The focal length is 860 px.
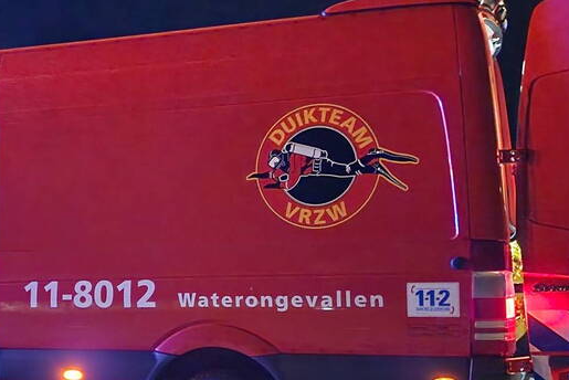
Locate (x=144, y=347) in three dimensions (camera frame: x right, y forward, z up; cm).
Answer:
(-85, 514, -96)

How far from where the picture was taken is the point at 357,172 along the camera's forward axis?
486 centimetres

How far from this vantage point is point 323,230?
16.0ft

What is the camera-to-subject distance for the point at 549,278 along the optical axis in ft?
16.3

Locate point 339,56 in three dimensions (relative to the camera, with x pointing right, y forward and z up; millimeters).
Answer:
(303, 4978, 746)

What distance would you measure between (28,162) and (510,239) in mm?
2966

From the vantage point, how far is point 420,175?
478 cm

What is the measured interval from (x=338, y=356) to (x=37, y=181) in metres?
2.19

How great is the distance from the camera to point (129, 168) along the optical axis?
17.1ft

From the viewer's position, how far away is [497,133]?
4859 millimetres

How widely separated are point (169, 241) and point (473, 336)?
5.94ft

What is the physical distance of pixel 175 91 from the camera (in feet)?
17.0

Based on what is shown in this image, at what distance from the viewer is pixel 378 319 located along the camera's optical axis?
189 inches

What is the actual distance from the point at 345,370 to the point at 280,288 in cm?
59

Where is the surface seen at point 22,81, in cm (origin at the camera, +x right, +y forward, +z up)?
(-169, 547, 71)

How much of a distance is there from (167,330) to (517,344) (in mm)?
1996

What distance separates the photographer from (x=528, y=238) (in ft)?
16.5

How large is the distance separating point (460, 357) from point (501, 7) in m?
2.09
